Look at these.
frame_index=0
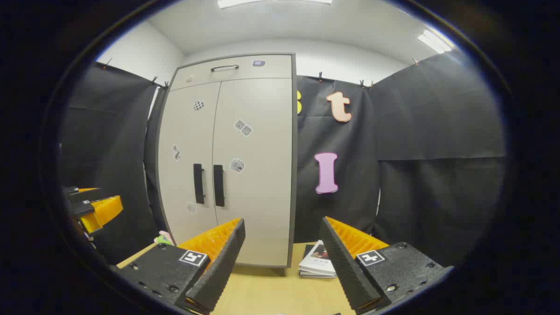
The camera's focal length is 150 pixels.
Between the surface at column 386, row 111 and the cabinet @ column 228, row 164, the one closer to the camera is the cabinet @ column 228, row 164.
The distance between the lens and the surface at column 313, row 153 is 102.7 centimetres.
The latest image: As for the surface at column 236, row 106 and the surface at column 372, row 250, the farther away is the surface at column 236, row 106.
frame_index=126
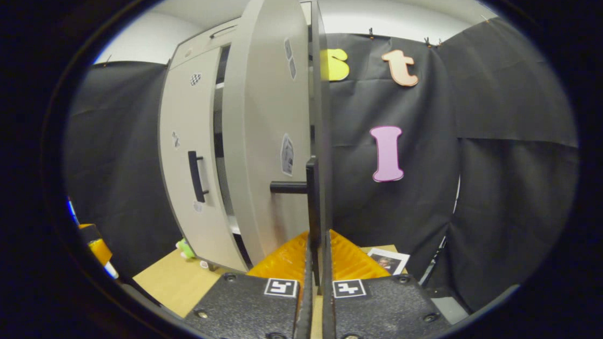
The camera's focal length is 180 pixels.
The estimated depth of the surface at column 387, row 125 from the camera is 78.0 centimetres.
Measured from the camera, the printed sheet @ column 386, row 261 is 52.3 centimetres away.
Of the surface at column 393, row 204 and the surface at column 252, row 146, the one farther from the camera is the surface at column 393, row 204.
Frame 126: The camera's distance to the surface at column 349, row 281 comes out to 6.3 centimetres.
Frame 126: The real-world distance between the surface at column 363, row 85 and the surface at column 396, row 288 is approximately 96.5 centimetres.
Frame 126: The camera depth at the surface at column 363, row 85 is 77.8 centimetres.
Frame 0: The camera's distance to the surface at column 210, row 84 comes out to 46.3 centimetres.
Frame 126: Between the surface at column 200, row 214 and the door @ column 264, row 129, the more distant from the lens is the surface at column 200, row 214.
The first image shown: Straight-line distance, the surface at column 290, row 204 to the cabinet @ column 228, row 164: 24.1 centimetres.
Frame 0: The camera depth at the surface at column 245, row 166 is 45.2 centimetres.
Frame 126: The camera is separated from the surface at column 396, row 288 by 5.1 centimetres.
